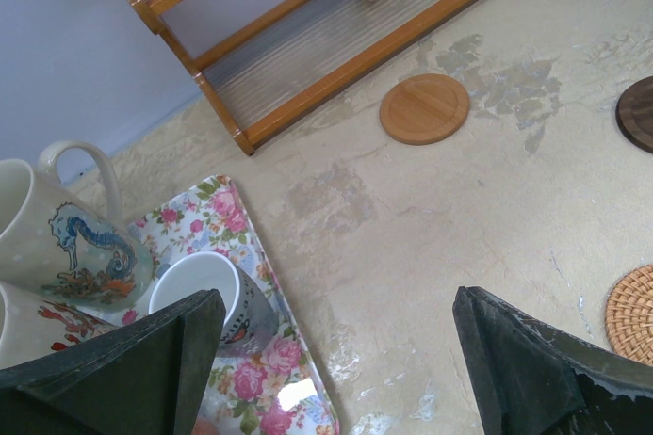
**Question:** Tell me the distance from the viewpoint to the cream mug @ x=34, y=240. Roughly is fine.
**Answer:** about 29 centimeters

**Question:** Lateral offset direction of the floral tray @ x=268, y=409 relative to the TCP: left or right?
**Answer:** left

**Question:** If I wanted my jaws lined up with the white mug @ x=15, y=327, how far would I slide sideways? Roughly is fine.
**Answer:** 20 centimeters left

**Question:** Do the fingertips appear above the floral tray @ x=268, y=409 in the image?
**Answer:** yes

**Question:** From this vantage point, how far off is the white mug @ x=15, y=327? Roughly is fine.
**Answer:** about 24 centimeters

